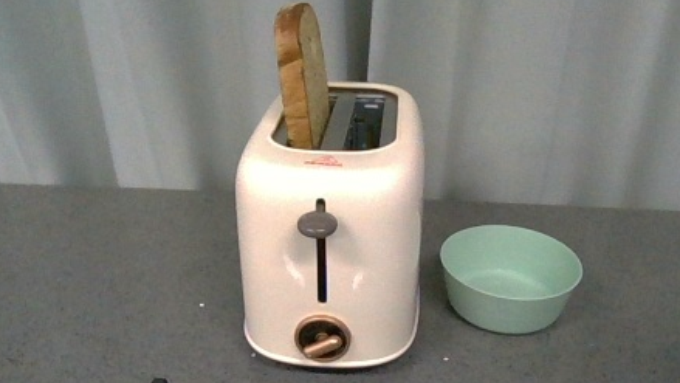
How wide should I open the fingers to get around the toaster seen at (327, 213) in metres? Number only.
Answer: 0.122
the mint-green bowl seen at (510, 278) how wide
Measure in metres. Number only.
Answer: 0.114
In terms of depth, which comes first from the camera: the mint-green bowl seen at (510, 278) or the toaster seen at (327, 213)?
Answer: toaster
